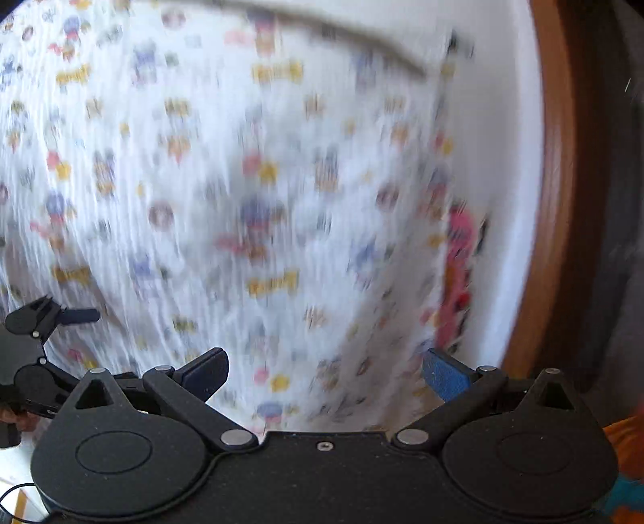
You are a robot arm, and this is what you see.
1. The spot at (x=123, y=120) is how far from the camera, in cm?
Approximately 29.0cm
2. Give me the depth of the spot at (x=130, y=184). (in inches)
Approximately 12.4in
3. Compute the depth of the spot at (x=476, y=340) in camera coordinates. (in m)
Approximately 0.595m
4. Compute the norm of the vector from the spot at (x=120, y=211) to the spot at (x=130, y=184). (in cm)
Approximately 3.8cm
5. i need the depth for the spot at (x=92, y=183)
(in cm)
Approximately 29.8cm
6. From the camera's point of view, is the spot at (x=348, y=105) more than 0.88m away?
No
